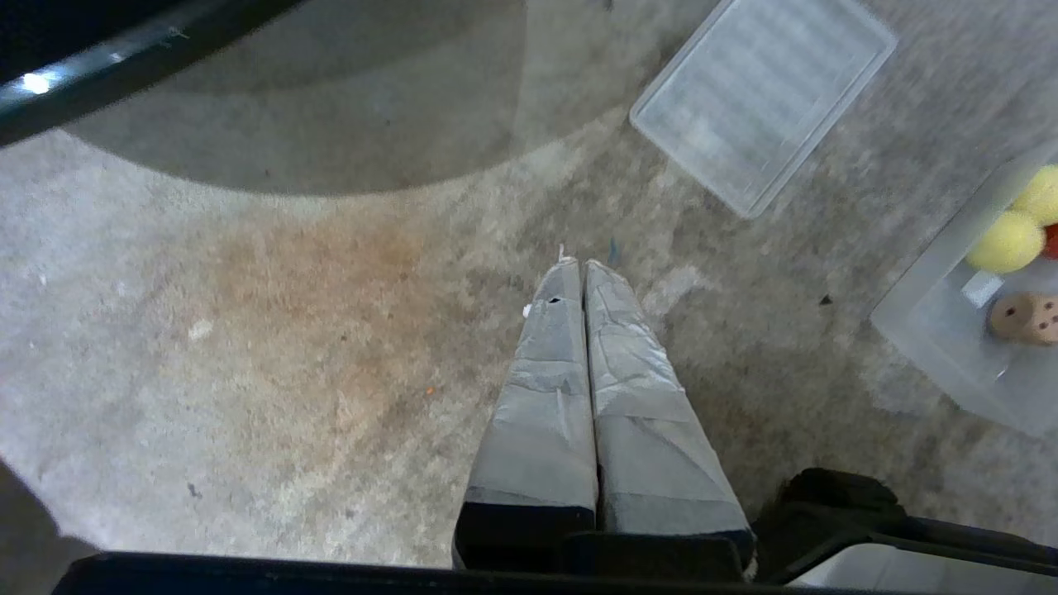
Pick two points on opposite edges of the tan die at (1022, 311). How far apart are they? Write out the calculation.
Physical span: about 5.4 cm
Opposite edges: (1022, 292), (1022, 342)
Span in pixels = 342 - 292 = 50 px
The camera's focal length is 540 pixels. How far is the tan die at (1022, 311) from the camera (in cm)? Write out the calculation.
Depth = focal length * physical span / span in pixels = 540 * 5.4 / 50 = 58.3 cm
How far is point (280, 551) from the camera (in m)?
0.57
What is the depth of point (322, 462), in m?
0.58
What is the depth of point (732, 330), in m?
0.59
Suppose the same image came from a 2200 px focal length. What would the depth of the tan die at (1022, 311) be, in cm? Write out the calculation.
Depth = focal length * physical span / span in pixels = 2200 * 5.4 / 50 = 237.6 cm
